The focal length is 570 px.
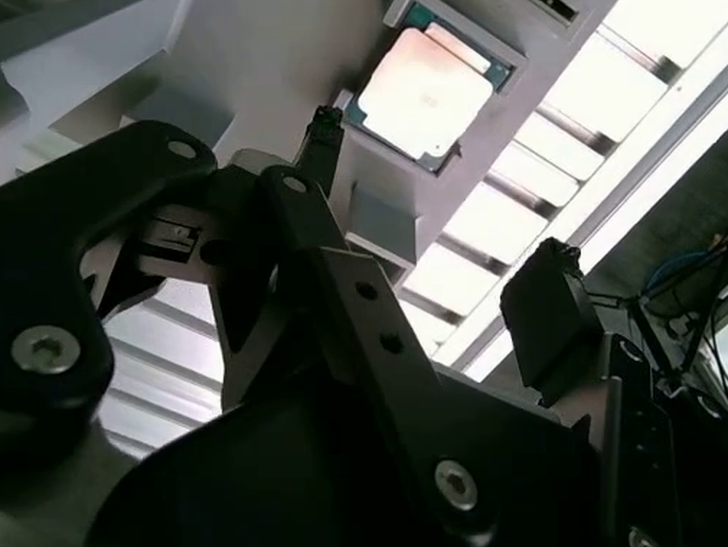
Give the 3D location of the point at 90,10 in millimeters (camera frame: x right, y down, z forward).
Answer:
(-74, -71, 154)

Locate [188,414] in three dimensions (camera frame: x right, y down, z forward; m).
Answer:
(-0.111, 0.089, 0.372)

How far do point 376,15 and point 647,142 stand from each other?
0.133 metres

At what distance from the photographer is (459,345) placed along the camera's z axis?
32.5 cm

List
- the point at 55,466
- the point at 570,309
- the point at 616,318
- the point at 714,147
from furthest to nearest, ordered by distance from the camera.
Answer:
the point at 616,318, the point at 714,147, the point at 570,309, the point at 55,466

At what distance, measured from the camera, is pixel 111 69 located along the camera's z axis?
184 millimetres

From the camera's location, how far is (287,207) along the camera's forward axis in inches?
4.05

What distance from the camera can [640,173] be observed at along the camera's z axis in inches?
10.14

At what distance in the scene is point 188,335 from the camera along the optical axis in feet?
1.088

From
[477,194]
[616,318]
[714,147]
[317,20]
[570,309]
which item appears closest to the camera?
[570,309]

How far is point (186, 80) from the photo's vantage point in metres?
0.239

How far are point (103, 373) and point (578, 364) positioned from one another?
9.3 cm

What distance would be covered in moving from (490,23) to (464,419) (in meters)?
0.188

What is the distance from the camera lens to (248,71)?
0.771 ft

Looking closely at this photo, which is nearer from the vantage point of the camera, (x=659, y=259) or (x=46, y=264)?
(x=46, y=264)

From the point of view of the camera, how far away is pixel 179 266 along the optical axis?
103 mm

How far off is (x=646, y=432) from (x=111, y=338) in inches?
12.38

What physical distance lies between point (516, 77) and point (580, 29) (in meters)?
0.032

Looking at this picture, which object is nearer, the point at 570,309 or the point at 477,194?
the point at 570,309

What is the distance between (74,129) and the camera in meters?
0.257

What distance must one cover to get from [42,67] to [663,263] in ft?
4.514

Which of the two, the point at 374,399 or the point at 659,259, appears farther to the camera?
the point at 659,259

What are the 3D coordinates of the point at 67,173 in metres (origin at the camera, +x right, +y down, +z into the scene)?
(-0.044, -0.015, 0.087)
